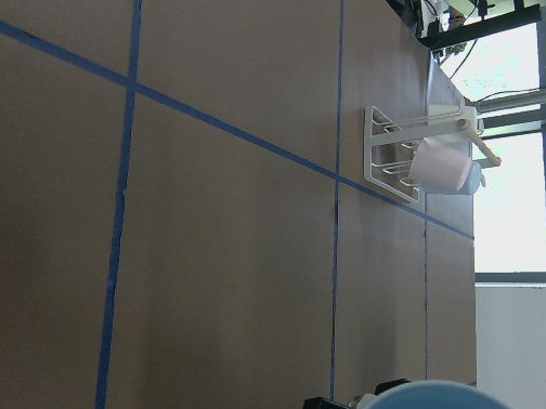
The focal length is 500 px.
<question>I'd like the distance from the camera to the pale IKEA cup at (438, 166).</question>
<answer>Somewhere near 815mm.</answer>
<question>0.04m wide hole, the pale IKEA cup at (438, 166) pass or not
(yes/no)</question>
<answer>no</answer>
